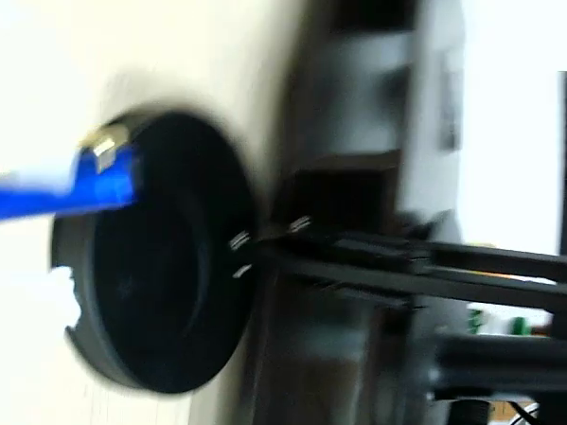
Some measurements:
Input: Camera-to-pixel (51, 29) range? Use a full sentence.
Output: Looking through the camera, pixel (51, 29) is about 0.240 m away.
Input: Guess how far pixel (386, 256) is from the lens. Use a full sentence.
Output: Pixel (386, 256) appears at a camera distance of 0.301 m.
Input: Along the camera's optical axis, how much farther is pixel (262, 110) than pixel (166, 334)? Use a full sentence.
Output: Measured from the camera, pixel (262, 110) sits behind pixel (166, 334) by 0.100 m.
